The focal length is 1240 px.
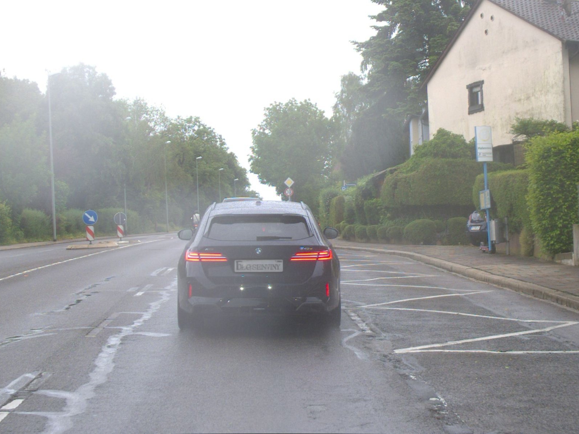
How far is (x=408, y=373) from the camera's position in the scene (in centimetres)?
1059

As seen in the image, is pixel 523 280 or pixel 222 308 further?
pixel 523 280

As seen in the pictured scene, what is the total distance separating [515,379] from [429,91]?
5047cm

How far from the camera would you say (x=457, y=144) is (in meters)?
44.1

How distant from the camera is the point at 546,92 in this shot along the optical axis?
1795 inches

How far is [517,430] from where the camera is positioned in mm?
8002

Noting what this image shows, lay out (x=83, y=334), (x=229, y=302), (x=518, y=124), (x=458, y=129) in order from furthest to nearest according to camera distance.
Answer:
1. (x=458, y=129)
2. (x=518, y=124)
3. (x=83, y=334)
4. (x=229, y=302)

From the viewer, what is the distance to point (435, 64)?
203ft

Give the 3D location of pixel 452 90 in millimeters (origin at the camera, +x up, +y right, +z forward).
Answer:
(5265, 6831, 51903)

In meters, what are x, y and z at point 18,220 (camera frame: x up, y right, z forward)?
(-0.16, -14.56, 66.36)

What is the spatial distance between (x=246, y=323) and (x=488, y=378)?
3592 mm

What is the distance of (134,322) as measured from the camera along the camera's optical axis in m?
15.7

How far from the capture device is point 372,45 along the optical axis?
204 feet

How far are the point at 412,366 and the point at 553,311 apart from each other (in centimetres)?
591

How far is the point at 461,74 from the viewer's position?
5125cm

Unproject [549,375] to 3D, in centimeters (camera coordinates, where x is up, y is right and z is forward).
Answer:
(-132, 218, 1045)

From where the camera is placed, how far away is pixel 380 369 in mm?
10961

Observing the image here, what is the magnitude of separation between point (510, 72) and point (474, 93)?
2603mm

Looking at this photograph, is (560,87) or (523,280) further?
(560,87)

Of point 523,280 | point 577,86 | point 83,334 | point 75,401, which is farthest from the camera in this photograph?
point 577,86

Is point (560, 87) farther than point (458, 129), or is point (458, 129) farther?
point (458, 129)

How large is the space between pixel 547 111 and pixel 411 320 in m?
31.7

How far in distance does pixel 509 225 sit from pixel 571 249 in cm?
394
